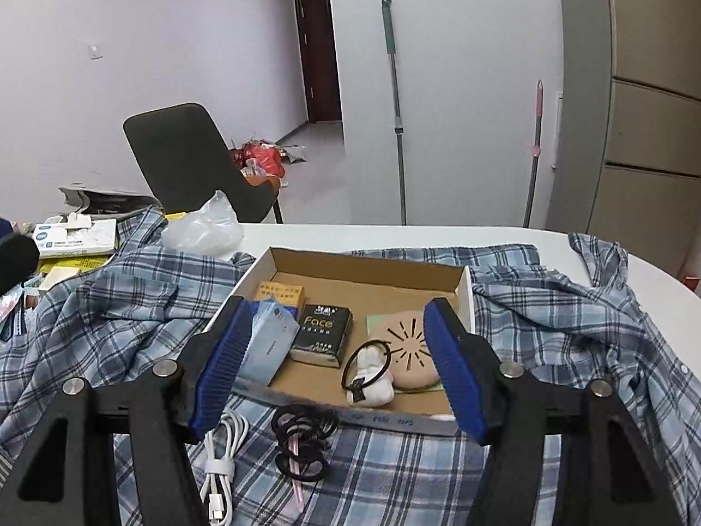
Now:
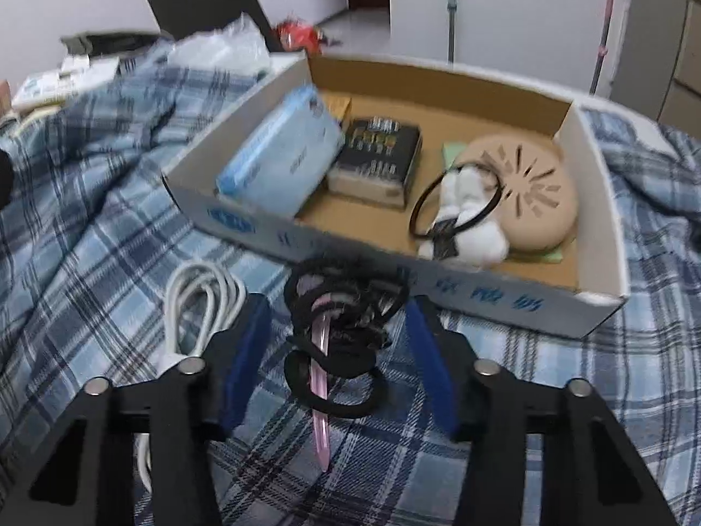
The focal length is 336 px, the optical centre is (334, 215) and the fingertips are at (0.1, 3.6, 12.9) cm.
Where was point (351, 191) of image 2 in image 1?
[305, 360]
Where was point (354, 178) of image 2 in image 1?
[306, 352]
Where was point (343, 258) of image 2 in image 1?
[301, 405]
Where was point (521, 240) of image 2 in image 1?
[409, 383]
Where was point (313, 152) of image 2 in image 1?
[279, 340]
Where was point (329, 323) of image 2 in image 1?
[297, 439]
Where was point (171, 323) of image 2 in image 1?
[210, 444]
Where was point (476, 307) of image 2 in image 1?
[380, 425]
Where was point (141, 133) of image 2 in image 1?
[155, 309]
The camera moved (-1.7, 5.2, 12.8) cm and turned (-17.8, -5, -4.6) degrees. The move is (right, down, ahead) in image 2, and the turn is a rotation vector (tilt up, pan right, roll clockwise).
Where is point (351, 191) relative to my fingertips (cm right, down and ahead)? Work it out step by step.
Match in image 1: (305, 360)
Lens distortion: too large to triangulate
Estimated depth ≈ 19.9 cm
Right of the camera = (x − centre x) × depth / focal length = (351 − 334) × 19.9 / 336 = 1.0 cm
Down from the camera = (y − centre y) × depth / focal length = (191 − 215) × 19.9 / 336 = -1.4 cm
From the fingertips = (right, down, depth) − fingertips = (1.0, -1.4, 19.9) − (0.1, 3.6, 12.9) = (0.9, -5.0, 7.0) cm
Between the fingers? no
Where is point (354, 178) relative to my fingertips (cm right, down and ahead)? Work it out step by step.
Match in image 1: (306, 352)
Lens distortion: too large to triangulate
Estimated depth ≈ 19.2 cm
Right of the camera = (x − centre x) × depth / focal length = (354 − 334) × 19.2 / 336 = 1.1 cm
Down from the camera = (y − centre y) × depth / focal length = (178 − 215) × 19.2 / 336 = -2.1 cm
From the fingertips = (right, down, depth) − fingertips = (1.1, -2.1, 19.2) − (0.1, 3.6, 12.9) = (1.0, -5.7, 6.3) cm
Between the fingers? no
